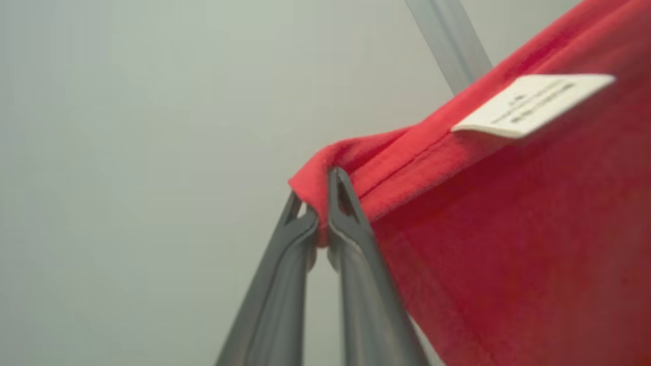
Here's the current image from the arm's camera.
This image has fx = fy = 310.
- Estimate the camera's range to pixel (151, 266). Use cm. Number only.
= 42
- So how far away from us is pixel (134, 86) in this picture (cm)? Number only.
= 41
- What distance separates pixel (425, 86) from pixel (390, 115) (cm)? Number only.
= 7
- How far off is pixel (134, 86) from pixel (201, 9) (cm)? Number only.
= 15
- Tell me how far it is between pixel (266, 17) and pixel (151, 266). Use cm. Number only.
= 39
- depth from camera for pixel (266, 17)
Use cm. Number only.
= 43
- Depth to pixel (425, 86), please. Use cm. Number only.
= 45
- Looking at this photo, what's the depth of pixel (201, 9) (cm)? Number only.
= 42
